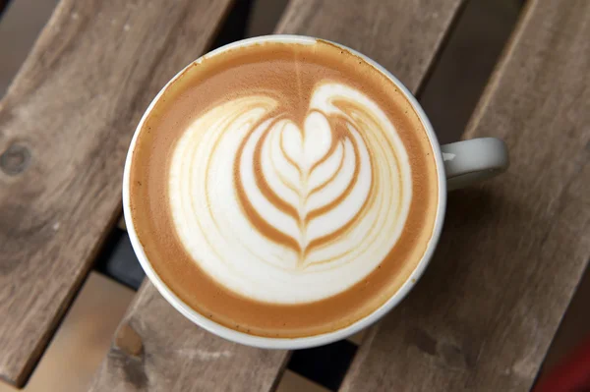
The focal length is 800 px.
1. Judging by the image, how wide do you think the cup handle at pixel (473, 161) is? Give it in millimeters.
13 mm
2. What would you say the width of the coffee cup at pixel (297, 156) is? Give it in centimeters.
9.5 cm
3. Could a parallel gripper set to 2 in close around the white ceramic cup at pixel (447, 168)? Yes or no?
no
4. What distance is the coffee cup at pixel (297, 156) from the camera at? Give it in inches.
9.5 in
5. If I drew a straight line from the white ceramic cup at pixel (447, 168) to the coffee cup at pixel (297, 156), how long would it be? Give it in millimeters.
49 mm
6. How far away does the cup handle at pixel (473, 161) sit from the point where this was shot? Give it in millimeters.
254 mm
